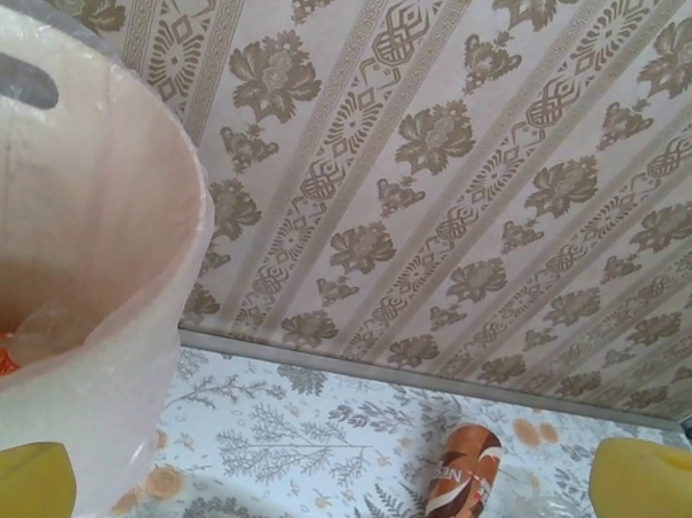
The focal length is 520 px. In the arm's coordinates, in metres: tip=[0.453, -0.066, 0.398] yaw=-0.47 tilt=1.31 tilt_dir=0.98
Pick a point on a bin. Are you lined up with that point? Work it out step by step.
Bin: pixel (47, 183)
Where the gripper would land if lowered straight down: below the picture
Offset right in the picture ≈ -0.132 m
Offset up in the picture ≈ 0.259 m
Picture right, in the arm's axes = (cos(yaw), sin(yaw)) = (cos(-0.47), sin(-0.47)) = (0.892, -0.453)
Picture up, in the arm's axes = (-sin(yaw), cos(yaw)) = (0.453, 0.892)
Move = offset right × picture right + offset up × picture up = -0.132 × (0.892, -0.453) + 0.259 × (0.453, 0.892) = (0.000, 0.291) m
New position = tip + move = (0.453, -0.066) + (0.000, 0.291) = (0.453, 0.225) m
Length of the move = √(0.000² + 0.291²) = 0.291 m
Lined up (within 0.02 m)? 0.291 ≥ 0.02, so no
